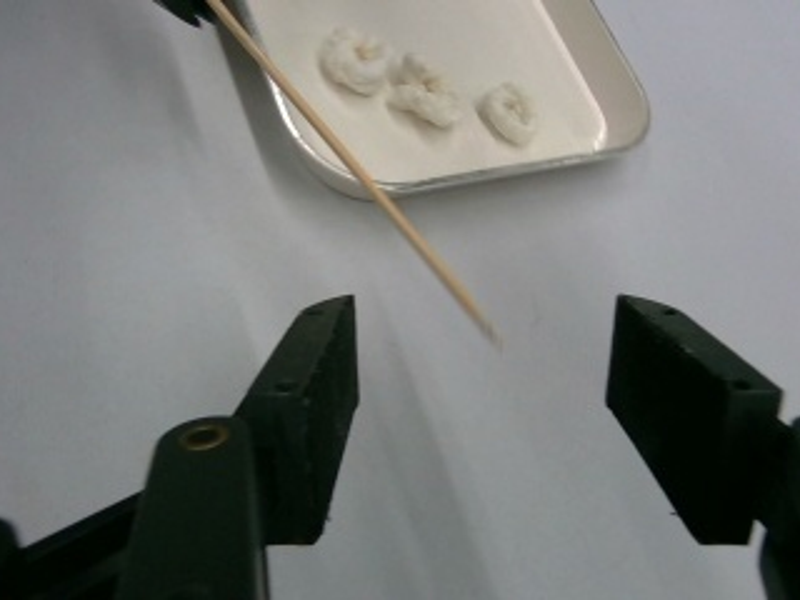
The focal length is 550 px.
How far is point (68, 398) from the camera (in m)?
0.125
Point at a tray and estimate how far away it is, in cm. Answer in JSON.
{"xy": [538, 43], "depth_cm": 23.6}
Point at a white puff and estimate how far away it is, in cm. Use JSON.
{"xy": [353, 53], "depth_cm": 18.2}
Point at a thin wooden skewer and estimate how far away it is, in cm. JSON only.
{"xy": [266, 63], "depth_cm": 15.3}
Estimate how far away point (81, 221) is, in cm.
14.1
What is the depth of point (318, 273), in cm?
16.0
